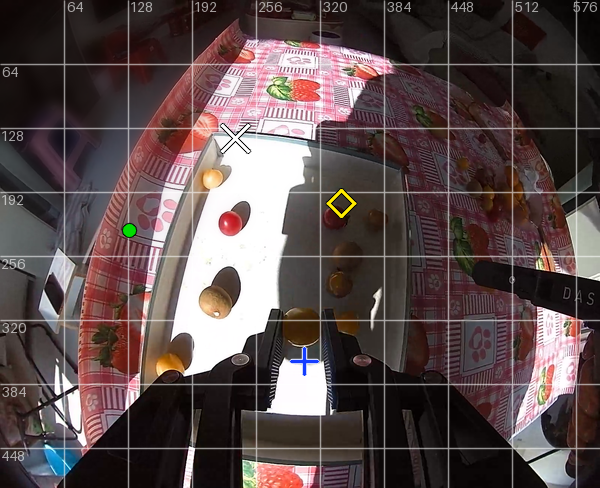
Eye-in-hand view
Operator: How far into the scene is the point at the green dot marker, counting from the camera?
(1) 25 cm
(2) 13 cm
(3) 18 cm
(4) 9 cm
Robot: (3) 18 cm
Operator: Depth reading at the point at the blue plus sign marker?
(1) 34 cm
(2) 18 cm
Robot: (2) 18 cm
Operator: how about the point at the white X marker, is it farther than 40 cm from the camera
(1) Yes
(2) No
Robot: (2) No
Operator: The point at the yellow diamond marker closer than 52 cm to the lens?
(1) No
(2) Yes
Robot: (2) Yes
